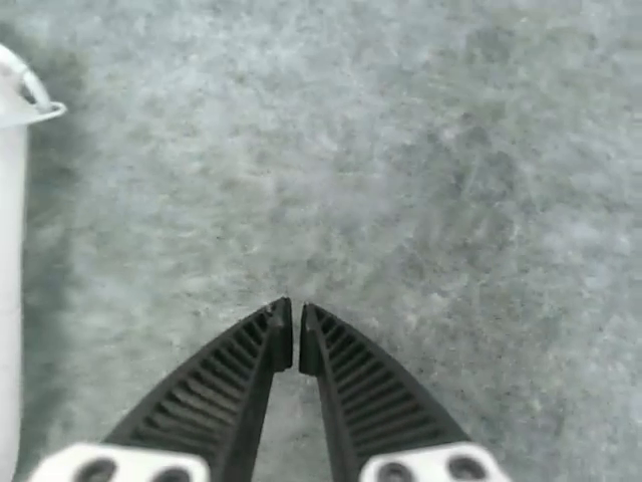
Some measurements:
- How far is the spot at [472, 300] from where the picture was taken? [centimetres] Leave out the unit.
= 13.7
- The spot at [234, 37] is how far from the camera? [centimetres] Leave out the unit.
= 14.2
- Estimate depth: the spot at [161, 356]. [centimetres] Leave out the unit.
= 13.3
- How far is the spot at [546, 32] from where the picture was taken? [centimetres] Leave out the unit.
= 14.5
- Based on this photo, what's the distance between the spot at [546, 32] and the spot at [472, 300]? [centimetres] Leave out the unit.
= 8.9
